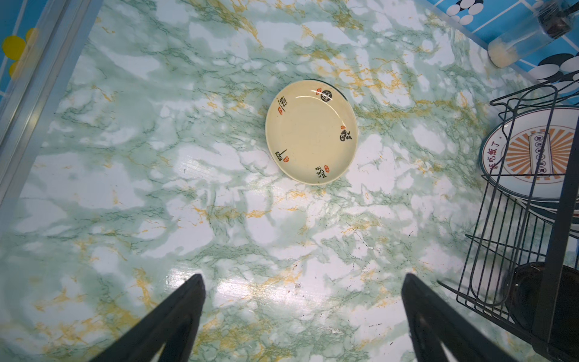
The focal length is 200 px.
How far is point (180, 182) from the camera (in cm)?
27.7
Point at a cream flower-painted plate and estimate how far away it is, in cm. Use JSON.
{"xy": [310, 121], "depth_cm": 32.7}
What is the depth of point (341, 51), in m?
0.357
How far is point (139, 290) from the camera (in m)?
0.260
